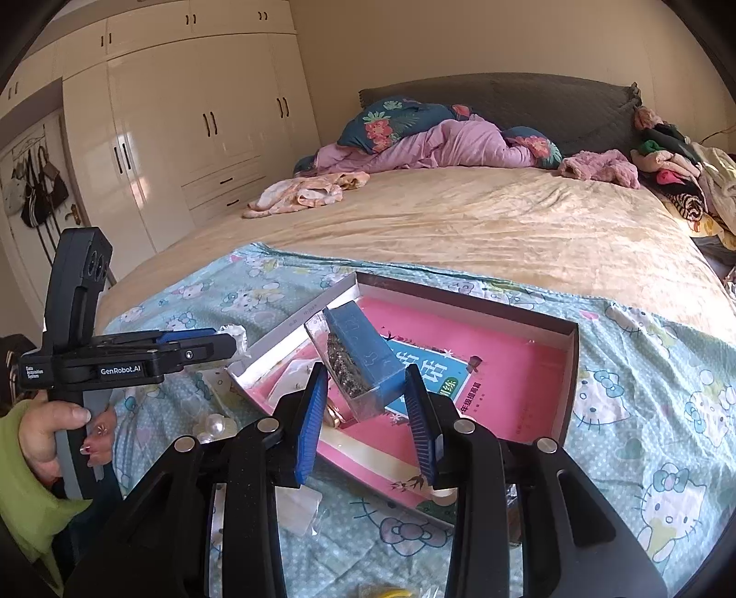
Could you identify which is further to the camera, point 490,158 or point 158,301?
point 490,158

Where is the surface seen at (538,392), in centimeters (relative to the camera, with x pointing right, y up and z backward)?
(16.2, -8.5, -21.9)

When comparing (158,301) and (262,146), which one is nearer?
(158,301)

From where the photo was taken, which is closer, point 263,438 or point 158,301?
point 263,438

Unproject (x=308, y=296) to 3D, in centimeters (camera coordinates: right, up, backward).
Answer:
(-8.7, 0.8, -42.8)

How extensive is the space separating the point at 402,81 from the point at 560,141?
1.348 m

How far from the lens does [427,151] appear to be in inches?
50.00

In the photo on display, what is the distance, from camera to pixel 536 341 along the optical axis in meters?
0.267

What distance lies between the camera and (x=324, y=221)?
76.6cm

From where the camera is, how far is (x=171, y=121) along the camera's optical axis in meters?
1.432

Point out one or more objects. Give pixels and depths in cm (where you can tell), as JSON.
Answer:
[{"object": "small blue-lidded clear case", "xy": [364, 364]}, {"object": "yellow ring", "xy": [393, 595]}, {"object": "beige spread", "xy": [460, 221], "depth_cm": 59.1}]

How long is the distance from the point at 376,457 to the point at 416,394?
0.467ft

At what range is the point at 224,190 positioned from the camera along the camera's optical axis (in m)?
2.016

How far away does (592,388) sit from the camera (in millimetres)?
201

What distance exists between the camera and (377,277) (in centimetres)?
38.3

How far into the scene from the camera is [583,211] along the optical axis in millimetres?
575

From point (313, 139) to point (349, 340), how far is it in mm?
3078

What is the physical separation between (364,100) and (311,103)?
826 mm
